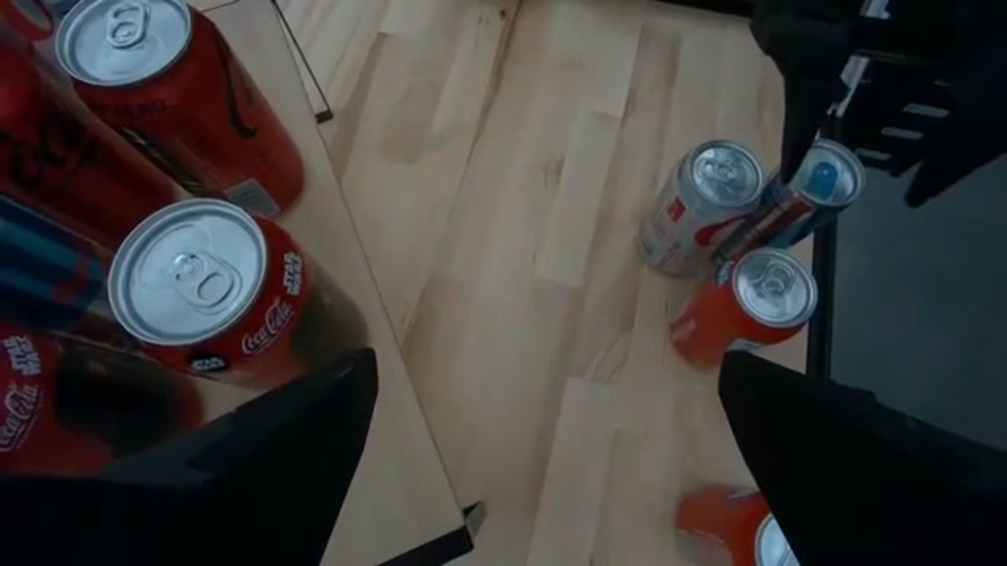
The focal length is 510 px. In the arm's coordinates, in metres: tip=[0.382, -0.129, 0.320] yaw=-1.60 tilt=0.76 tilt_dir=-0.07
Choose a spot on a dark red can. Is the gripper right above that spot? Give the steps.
Dark red can: pixel (79, 178)
Going straight down, the gripper lands at: (508, 472)
Error right in the image ≈ -0.219 m
Error up in the image ≈ 0.123 m
Image right, in the arm's axes = (cos(yaw), sin(yaw)) = (cos(-1.60), sin(-1.60)) = (-0.029, -1.000)
Image up, in the arm's axes = (-sin(yaw), cos(yaw)) = (1.000, -0.029)
Move = error right × image right + error up × image up = -0.219 × (-0.029, -1.000) + 0.123 × (1.000, -0.029) = (0.129, 0.215) m
Target = tip + move = (0.382, -0.129) + (0.129, 0.215) = (0.511, 0.086) m
Distance to move = √(0.129² + 0.215²) = 0.251 m
Lined up (within 0.02 m)? 0.251 ≥ 0.02, so no
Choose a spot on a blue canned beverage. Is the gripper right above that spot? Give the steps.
Blue canned beverage: pixel (806, 202)
Going straight down, the gripper lands at: (508, 472)
Error right in the image ≈ 0.197 m
Error up in the image ≈ 0.163 m
Image right, in the arm's axes = (cos(yaw), sin(yaw)) = (cos(-1.60), sin(-1.60)) = (-0.029, -1.000)
Image up, in the arm's axes = (-sin(yaw), cos(yaw)) = (1.000, -0.029)
Move = error right × image right + error up × image up = 0.197 × (-0.029, -1.000) + 0.163 × (1.000, -0.029) = (0.157, -0.202) m
Target = tip + move = (0.382, -0.129) + (0.157, -0.202) = (0.539, -0.331) m
Distance to move = √(0.157² + (-0.202)²) = 0.256 m
Lined up (within 0.02 m)? 0.256 ≥ 0.02, so no
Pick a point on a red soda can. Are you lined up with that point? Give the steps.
Red soda can: pixel (232, 307)
Going straight down, the gripper lands at: (508, 472)
Error right in the image ≈ -0.100 m
Error up in the image ≈ 0.035 m
Image right, in the arm's axes = (cos(yaw), sin(yaw)) = (cos(-1.60), sin(-1.60)) = (-0.029, -1.000)
Image up, in the arm's axes = (-sin(yaw), cos(yaw)) = (1.000, -0.029)
Move = error right × image right + error up × image up = -0.100 × (-0.029, -1.000) + 0.035 × (1.000, -0.029) = (0.038, 0.099) m
Target = tip + move = (0.382, -0.129) + (0.038, 0.099) = (0.420, -0.030) m
Distance to move = √(0.038² + 0.099²) = 0.106 m
Lined up (within 0.02 m)? 0.106 ≥ 0.02, so no
